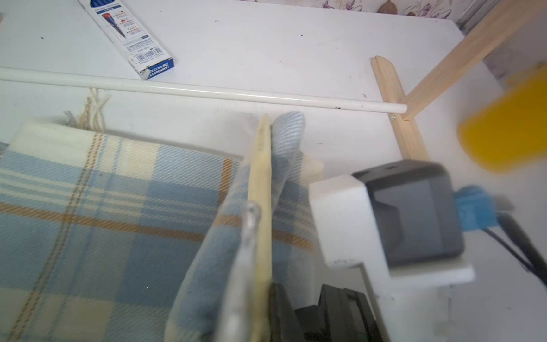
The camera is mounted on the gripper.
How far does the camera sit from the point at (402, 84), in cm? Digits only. 37.8
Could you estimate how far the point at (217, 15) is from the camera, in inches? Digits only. 14.3
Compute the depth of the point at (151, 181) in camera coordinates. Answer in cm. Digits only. 20.3
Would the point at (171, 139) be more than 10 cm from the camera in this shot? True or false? true
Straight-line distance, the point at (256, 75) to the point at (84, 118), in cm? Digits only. 22.8
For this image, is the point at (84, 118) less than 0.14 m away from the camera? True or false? false
